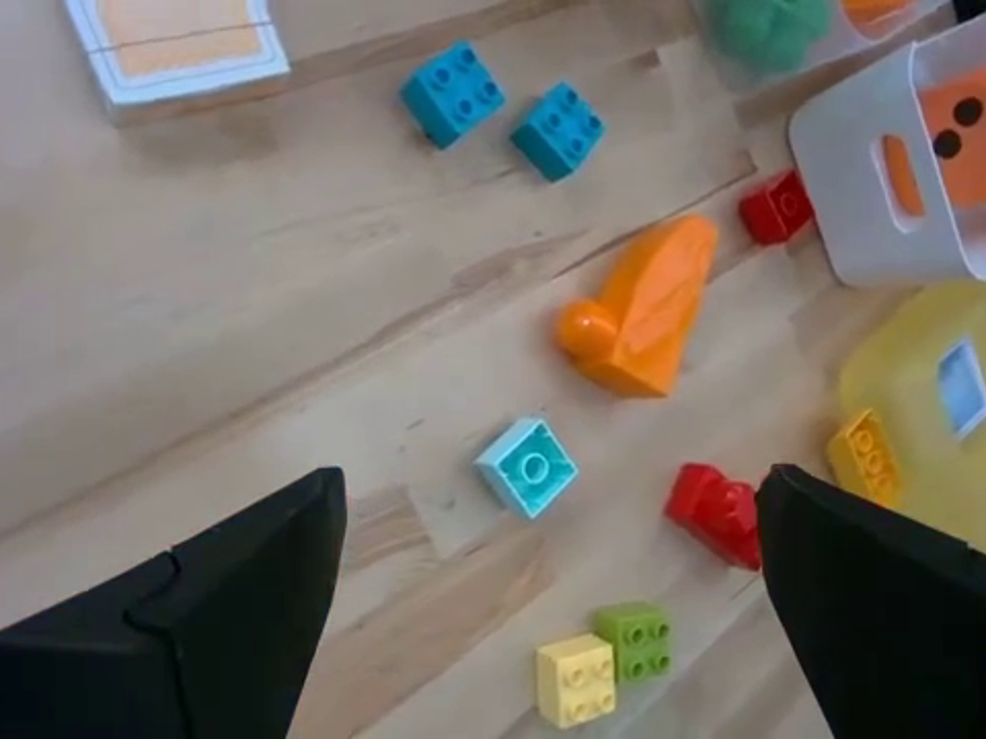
Input: Imagine sliding the cyan block at [526, 464] to where the red block at [713, 501] is: how far left/right, up/down and forward/back does it go, by the camera's axes?
(A) 10 cm left / 2 cm down / 4 cm forward (B) 10 cm right / 2 cm down / 4 cm forward (C) 10 cm left / 2 cm up / 4 cm forward (D) 10 cm right / 2 cm up / 4 cm forward
Output: (B) 10 cm right / 2 cm down / 4 cm forward
Input: In the displayed image, does the light blue block at [557, 134] lie down or up relative to the red block at [713, 501]?
(A) down (B) up
Output: (B) up
Input: Toward the light blue block at [557, 134]: must the red block at [713, 501] shift left or right in the frame?
(A) right (B) left
Output: (B) left
Input: Should the gripper translate right or left in the image frame to decrease separation from the green block at [631, 625]?
(A) right (B) left
Output: (A) right
Input: Using the light blue block at [557, 134] as the origin, is the green block at [631, 625] up or down along the image's vertical axis?
(A) down (B) up
Output: (A) down
